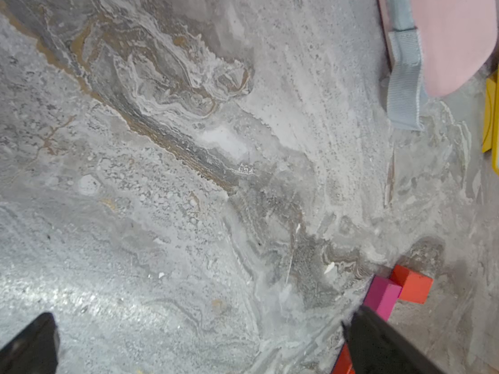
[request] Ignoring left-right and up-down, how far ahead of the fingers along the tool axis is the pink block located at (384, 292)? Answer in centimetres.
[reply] About 13.8 centimetres along the axis.
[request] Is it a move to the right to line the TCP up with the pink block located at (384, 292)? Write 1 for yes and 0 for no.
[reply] 1
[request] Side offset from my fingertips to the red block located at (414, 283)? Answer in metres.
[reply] Roughly 0.216 metres to the right.
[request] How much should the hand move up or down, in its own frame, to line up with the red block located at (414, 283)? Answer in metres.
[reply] The TCP, moving up or down in gripper coordinates to center on the red block located at (414, 283), needs to go 0.167 metres down.
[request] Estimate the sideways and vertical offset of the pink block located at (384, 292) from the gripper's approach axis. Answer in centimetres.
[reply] Move the gripper 17.2 centimetres to the right and 15.6 centimetres down.
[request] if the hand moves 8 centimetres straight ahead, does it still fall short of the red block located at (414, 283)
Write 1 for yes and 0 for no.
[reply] 1
